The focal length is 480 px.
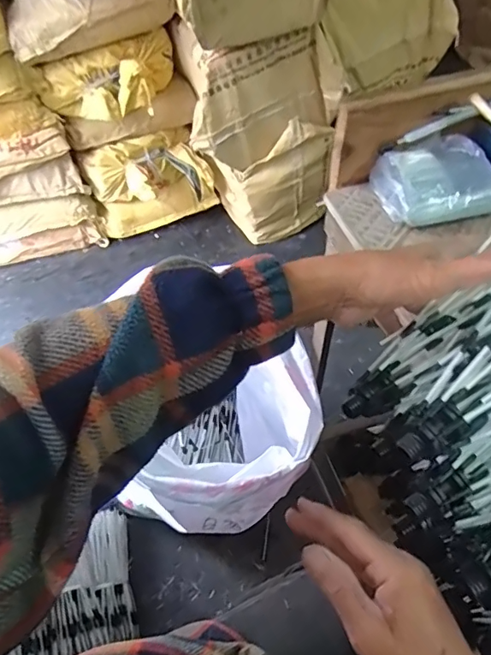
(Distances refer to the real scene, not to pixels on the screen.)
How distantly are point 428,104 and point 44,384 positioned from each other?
47.9cm

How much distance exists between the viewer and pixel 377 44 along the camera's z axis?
145.0 cm

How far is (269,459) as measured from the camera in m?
0.720

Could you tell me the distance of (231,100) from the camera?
4.398ft

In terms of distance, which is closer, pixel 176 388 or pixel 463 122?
pixel 176 388

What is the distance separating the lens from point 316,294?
0.992 ft

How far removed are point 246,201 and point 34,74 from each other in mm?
679

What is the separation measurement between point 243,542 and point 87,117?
1244 mm

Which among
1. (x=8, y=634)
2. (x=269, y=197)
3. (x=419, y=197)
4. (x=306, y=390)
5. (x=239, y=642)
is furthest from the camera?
(x=269, y=197)

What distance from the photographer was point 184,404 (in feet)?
0.966

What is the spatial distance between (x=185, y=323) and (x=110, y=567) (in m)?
0.919

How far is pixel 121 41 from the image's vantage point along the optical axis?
1375 mm

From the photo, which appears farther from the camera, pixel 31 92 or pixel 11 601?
pixel 31 92

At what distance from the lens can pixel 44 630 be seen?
0.827m

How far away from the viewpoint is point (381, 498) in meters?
0.985

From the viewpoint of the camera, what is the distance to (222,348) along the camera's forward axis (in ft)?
0.938

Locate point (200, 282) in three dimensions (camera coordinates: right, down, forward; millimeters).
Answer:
(-26, -26, 285)

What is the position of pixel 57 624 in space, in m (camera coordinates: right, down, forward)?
(-0.338, 0.534, 0.841)

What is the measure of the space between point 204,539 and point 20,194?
1176mm

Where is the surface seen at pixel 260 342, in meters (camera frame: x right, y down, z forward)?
(0.009, 0.010, 0.295)

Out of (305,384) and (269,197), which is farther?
(269,197)

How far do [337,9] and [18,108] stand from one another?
3.037ft

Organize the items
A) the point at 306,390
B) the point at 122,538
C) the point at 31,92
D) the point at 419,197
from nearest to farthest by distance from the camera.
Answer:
1. the point at 419,197
2. the point at 306,390
3. the point at 122,538
4. the point at 31,92
